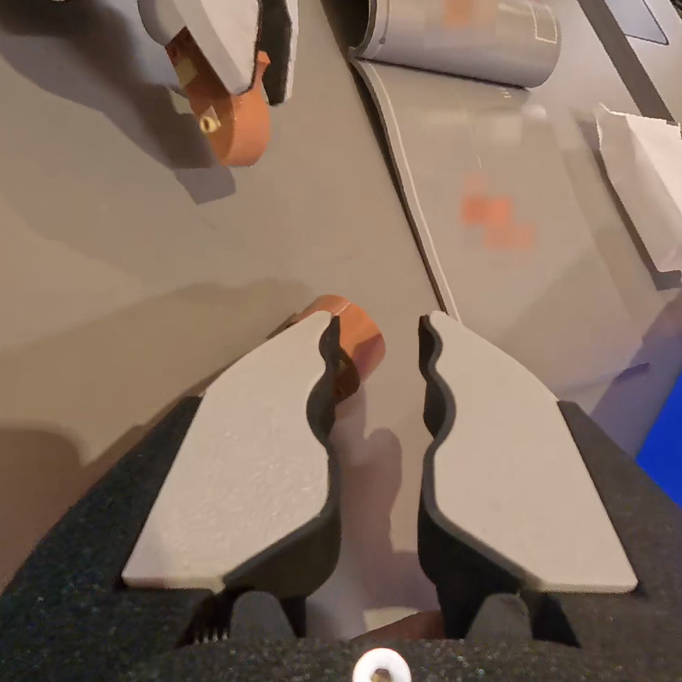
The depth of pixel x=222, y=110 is 15.1 cm.
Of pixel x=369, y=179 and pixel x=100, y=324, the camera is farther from pixel x=369, y=179.
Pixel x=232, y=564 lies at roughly 6.5 cm from the camera.
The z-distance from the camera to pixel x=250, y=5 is 13.4 cm.
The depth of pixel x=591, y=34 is 37.8 cm.
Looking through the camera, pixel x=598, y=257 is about 26.6 cm away.
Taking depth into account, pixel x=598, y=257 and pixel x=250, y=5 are 22.4 cm apart.
